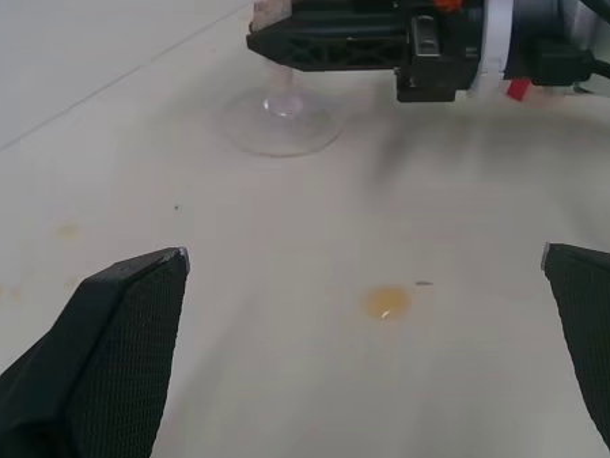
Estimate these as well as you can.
> What distance separates point (266, 268) from point (424, 82) (cm)?
10.7 centimeters
> How far is point (169, 238) to point (177, 268) (cm)?
14.2 centimeters
> How much more depth does point (576, 150) have than point (266, 268) (cm)?
5.2 centimeters
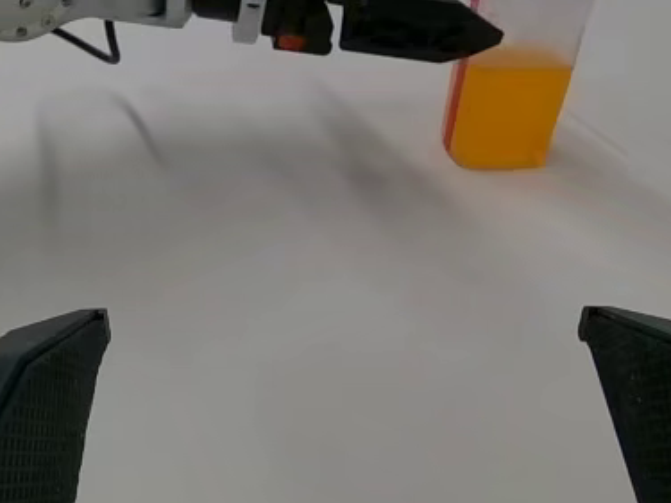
> What distance separates point (0, 174) from point (106, 332) (cm)?
30.0 centimeters
> How far is point (510, 230) to point (466, 233) (cm)?
2.4 centimeters
> How much more depth does point (348, 183) have than point (106, 332) (cm)?
27.6 centimeters
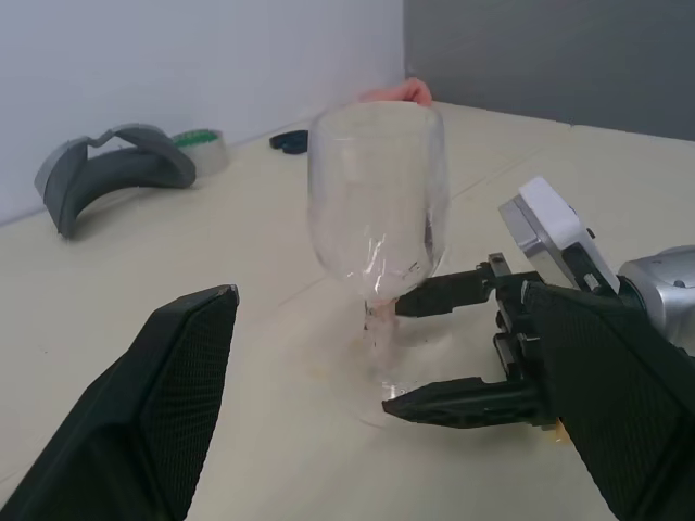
> What distance separates point (228, 293) from point (418, 380) (cm)?
20.7 centimeters
> How far is point (265, 309) to point (138, 179) (cm)?
30.9 centimeters
> How much more depth does point (479, 204) have than point (228, 293) (cm)?
36.9 centimeters
